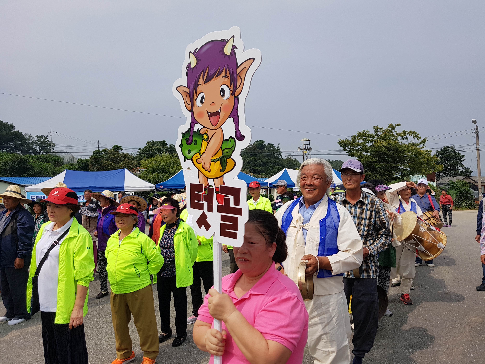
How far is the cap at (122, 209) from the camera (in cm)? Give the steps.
Opposite edges: (110, 212), (138, 214)
Real size ≈ 25.2 cm
Apparent size = √((138 − 110)² + (214 − 212)²) = 28 px
Focal length ≈ 360 px
Distance = focal length × real size / apparent size = 360 × 25.2 / 28 = 324.0 cm
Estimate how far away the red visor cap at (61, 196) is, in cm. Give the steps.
Opposite edges: (44, 199), (77, 199)
Real size ≈ 23.8 cm
Apparent size = 77 − 44 = 33 px
Distance = focal length × real size / apparent size = 360 × 23.8 / 33 = 259.6 cm
